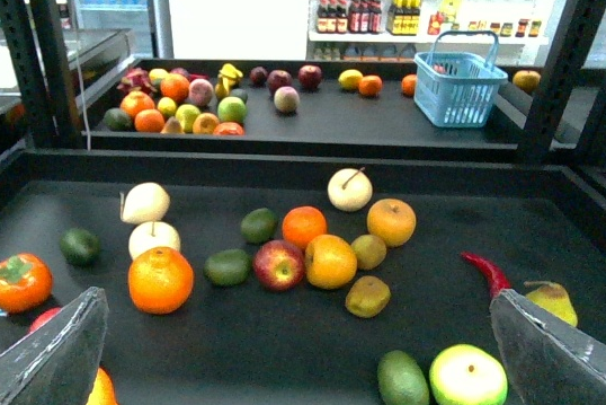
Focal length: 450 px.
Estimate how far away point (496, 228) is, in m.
0.86
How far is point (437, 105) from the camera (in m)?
1.36
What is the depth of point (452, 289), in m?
0.71
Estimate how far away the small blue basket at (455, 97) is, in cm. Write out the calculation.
Actual size: about 27.6 cm
Opposite edges: (418, 78), (507, 78)
Size in the image = 507 - 418 = 89 px
Depth = focal length * actual size / size in the image = 450 * 27.6 / 89 = 139.6 cm
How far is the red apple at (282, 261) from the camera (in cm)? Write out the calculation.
Actual size: about 7.8 cm
Opposite edges: (261, 283), (297, 247)
Size in the image = sqrt((297 - 261)^2 + (283 - 247)^2) = 51 px
Depth = focal length * actual size / size in the image = 450 * 7.8 / 51 = 68.8 cm
